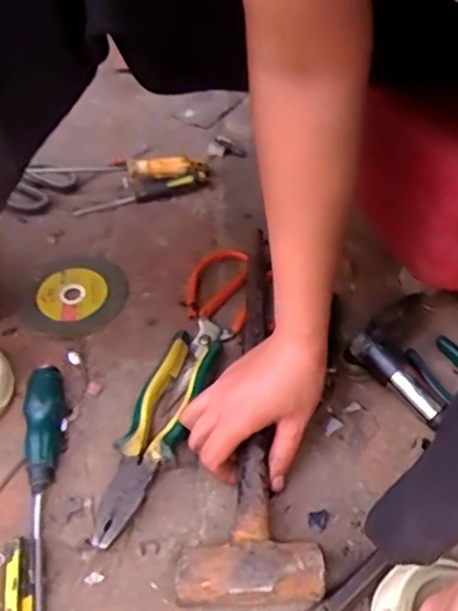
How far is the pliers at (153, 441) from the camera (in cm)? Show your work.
Opposite edges: (208, 319), (97, 549)
Real size parallel to the image plane ≈ 20.9 cm
Size in the image = sqrt((208 - 97)^2 + (549 - 319)^2) = 255 px
Focal length ≈ 600 px
Depth = focal length * real size / size in the image = 600 * 20.9 / 255 = 49.2 cm
